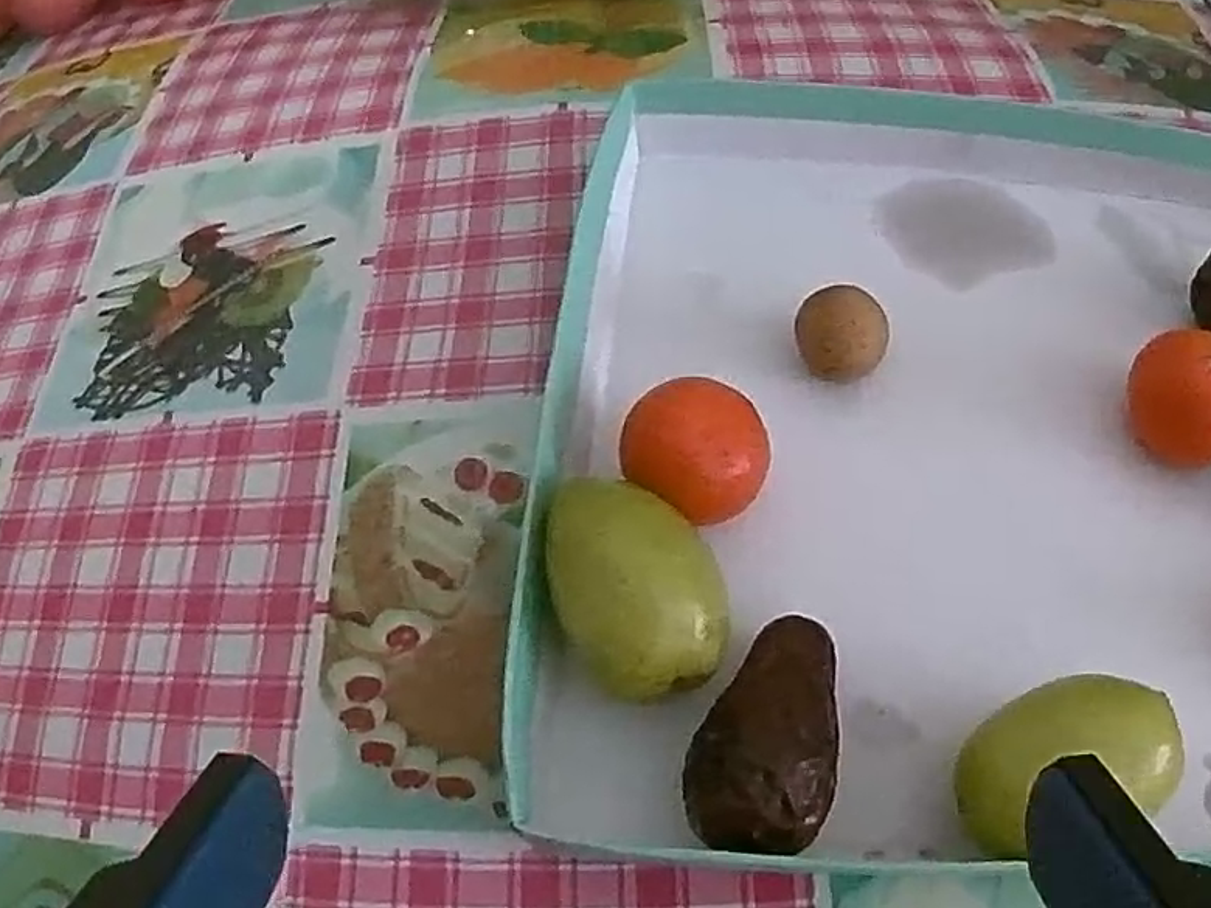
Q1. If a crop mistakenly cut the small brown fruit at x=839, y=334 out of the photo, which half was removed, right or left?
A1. right

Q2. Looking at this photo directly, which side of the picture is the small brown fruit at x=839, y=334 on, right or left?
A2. right

